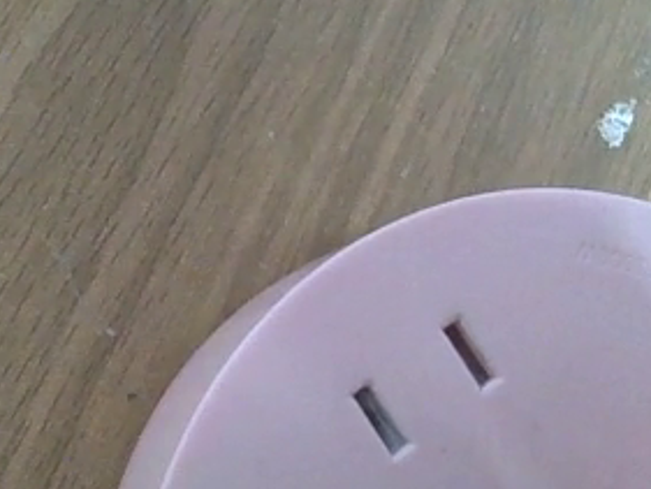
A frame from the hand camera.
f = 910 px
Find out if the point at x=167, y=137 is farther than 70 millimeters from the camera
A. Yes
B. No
A
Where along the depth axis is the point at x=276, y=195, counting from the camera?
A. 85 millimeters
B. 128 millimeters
B
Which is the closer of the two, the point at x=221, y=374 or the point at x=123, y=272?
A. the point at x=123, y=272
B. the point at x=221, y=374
B
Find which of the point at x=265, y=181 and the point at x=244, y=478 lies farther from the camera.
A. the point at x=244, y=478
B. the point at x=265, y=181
B
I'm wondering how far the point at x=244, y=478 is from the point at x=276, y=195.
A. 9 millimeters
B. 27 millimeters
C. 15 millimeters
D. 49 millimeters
D
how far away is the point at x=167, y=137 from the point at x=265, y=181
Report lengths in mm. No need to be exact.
15 millimeters.
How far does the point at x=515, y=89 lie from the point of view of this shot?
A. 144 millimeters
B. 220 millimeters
A
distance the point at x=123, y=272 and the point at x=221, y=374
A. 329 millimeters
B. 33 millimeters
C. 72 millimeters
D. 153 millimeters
B
